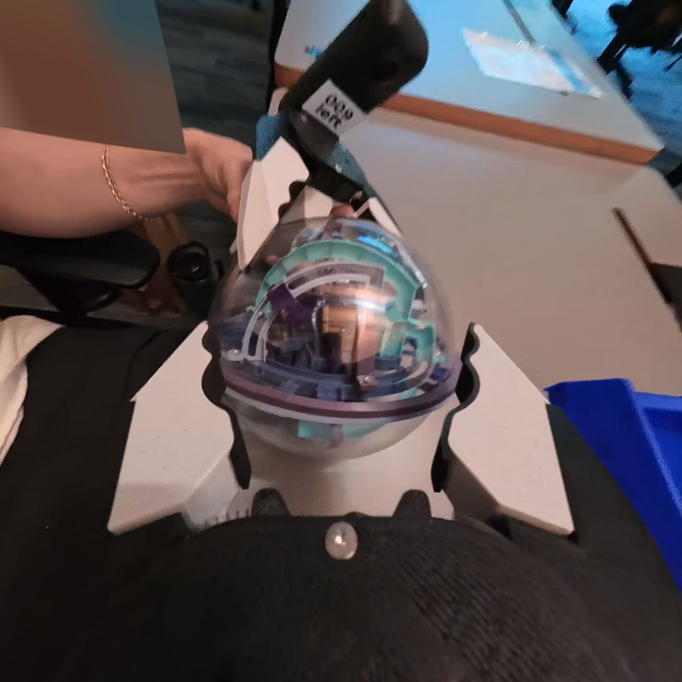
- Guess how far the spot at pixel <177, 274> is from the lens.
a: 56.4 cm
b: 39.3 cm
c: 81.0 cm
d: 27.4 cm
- c
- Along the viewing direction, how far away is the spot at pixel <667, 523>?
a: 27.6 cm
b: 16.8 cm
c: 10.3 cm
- b
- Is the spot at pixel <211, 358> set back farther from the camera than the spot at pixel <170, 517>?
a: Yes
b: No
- a
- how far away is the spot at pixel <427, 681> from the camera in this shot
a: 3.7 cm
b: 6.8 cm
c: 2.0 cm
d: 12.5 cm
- a
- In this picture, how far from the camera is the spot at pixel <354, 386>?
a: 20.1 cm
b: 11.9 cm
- b
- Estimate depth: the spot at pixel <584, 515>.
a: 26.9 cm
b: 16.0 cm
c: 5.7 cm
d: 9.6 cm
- c
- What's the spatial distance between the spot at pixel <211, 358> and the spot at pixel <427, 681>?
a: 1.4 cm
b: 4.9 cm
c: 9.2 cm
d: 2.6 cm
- c
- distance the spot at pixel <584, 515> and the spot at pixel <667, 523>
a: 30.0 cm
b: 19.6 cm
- b
